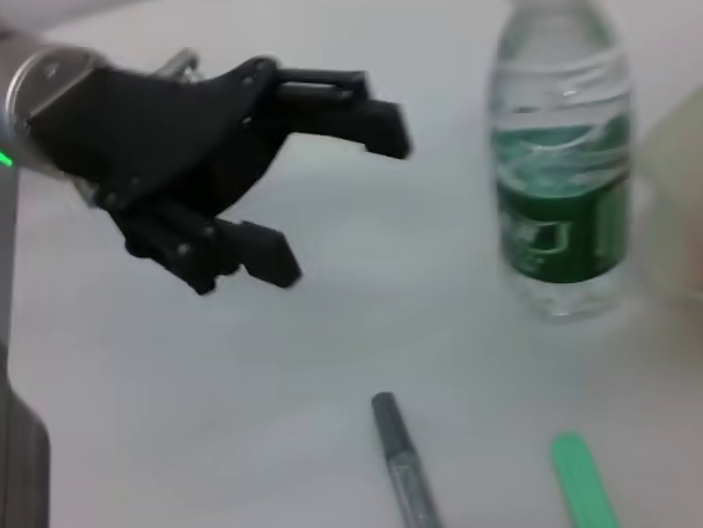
(1) From the viewpoint of this shot, is the point at (194, 314) under 40 in away?
Solution: yes
(2) Find the distance between the point at (101, 389) and the point at (598, 28). In inches, please.
Solution: 11.4 in
(3) What's the 3D distance the point at (484, 368) to the point at (420, 386) in inches?
Solution: 1.2 in
(4) Is the gap between the camera and the point at (420, 386) smaller than 20 in?
Solution: yes
(5) Say which is nearer to the lens: the point at (253, 250) or the point at (101, 389).
Solution: the point at (253, 250)
(6) When you look at this photo, can you tell me which of the two, the point at (484, 368) or the point at (361, 267), is positioned farther away from the camera that took it?
Solution: the point at (361, 267)
(7) the depth at the point at (598, 28) in inches?
Solution: 12.4 in
